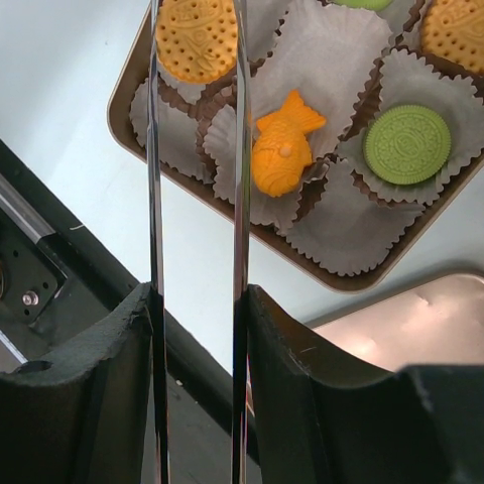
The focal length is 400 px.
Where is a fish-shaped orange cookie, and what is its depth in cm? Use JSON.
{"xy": [283, 144], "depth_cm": 23.0}
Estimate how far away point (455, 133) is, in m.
0.210
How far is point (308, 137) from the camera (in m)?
0.238
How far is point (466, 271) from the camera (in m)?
0.236
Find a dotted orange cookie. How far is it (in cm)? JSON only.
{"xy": [196, 38], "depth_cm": 13.1}
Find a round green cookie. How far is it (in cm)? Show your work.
Location: (406, 144)
Edges: (379, 116), (436, 173)
Size in pixels = √((436 - 379)² + (173 - 116)²) = 81 px
True size ≈ 4.4 cm
Distance = focal length · true size / size in pixels = 400 · 4.4 / 81 = 21.7 cm
